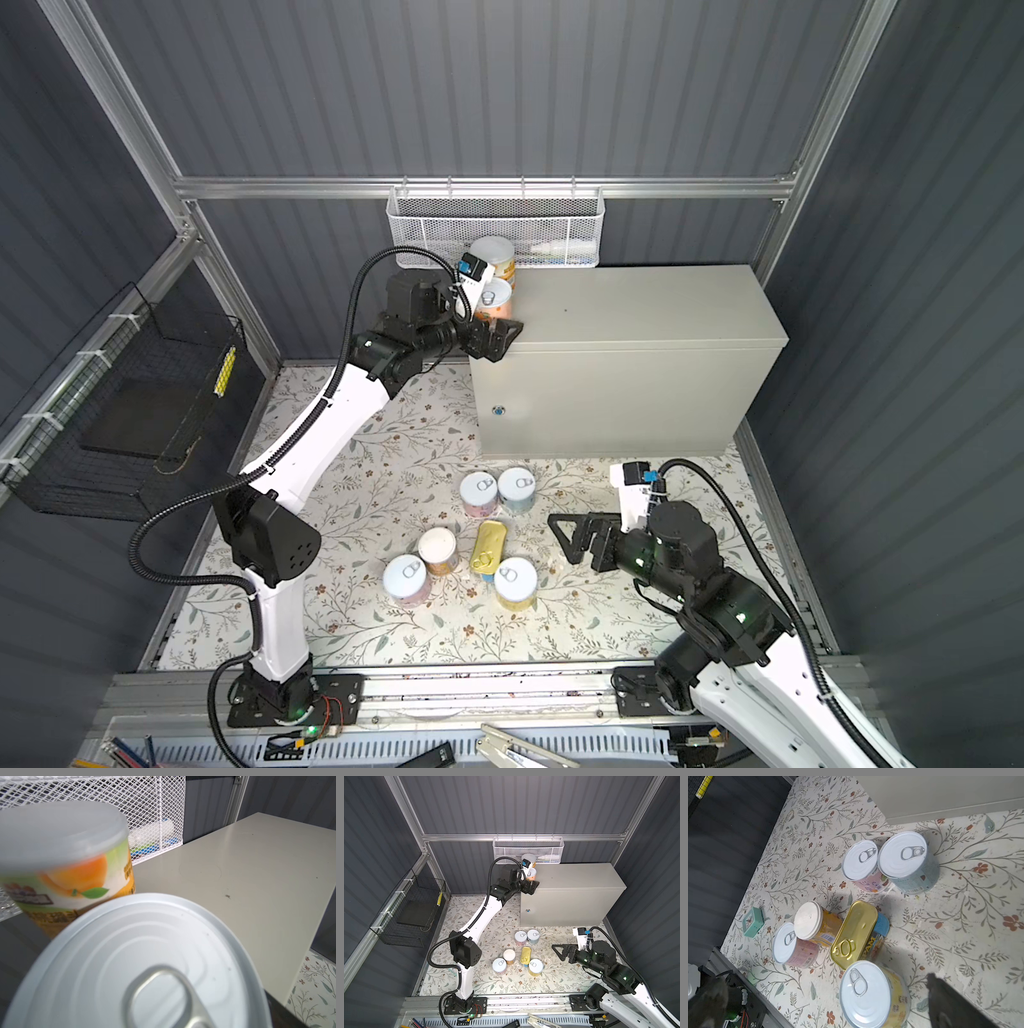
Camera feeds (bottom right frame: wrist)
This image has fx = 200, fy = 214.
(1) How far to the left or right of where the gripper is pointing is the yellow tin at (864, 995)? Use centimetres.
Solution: Looks like 4.8 centimetres right.
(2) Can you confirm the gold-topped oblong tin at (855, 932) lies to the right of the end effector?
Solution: yes
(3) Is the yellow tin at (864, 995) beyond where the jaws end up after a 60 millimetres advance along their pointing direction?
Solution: yes
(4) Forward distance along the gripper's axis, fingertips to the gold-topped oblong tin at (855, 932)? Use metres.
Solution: 0.184 metres in the pointing direction.
